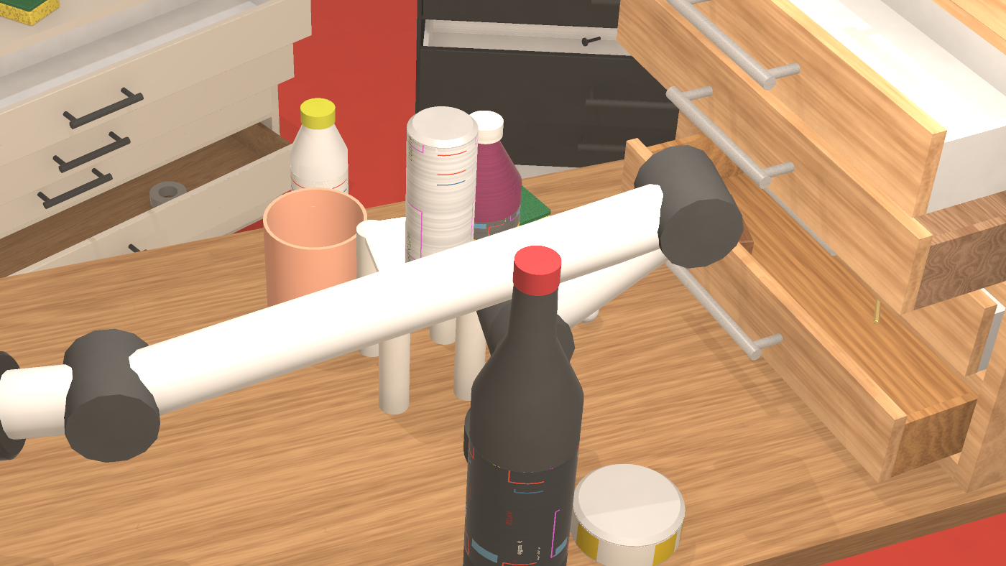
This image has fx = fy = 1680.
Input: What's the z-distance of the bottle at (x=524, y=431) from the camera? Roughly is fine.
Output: About 1.1 m
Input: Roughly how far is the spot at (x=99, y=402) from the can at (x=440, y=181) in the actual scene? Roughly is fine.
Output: About 0.3 m
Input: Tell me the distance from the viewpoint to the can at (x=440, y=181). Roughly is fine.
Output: About 1.2 m
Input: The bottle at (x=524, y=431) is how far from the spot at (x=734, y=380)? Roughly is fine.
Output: About 0.4 m
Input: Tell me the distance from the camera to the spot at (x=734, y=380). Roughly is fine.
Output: About 1.4 m
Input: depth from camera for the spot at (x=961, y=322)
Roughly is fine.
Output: About 1.3 m
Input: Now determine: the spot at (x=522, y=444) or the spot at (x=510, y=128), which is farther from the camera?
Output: The spot at (x=510, y=128)
